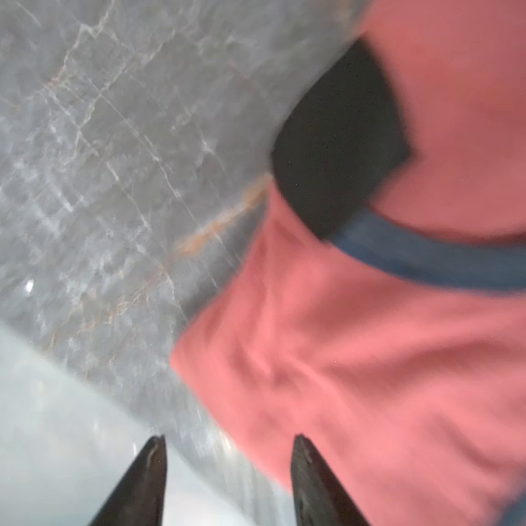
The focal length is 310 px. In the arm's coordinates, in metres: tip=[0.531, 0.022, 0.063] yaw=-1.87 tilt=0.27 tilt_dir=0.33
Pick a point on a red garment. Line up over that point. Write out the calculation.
Red garment: at (442, 390)
Where the gripper would land: (254, 373)
Gap right in the picture ≈ 0.072 m
Gap up in the picture ≈ 0.005 m (as if seen from straight overhead; perspective puts the point's pixel below the landing spot)
Picture right, in the arm's axes = (cos(yaw), sin(yaw)) = (cos(-1.87), sin(-1.87)) = (-0.295, -0.956)
Picture up, in the arm's axes = (-sin(yaw), cos(yaw)) = (0.956, -0.295)
Move = gap right * picture right + gap up * picture up = 0.072 * (-0.295, -0.956) + 0.005 * (0.956, -0.295) = (-0.016, -0.070) m
New position = tip + move = (0.531, 0.022) + (-0.016, -0.070) = (0.515, -0.048) m
Length of the move = sqrt((-0.016)^2 + (-0.070)^2) = 0.072 m
Lined up before the move (within 0.02 m)? 0.072 >= 0.02, so no
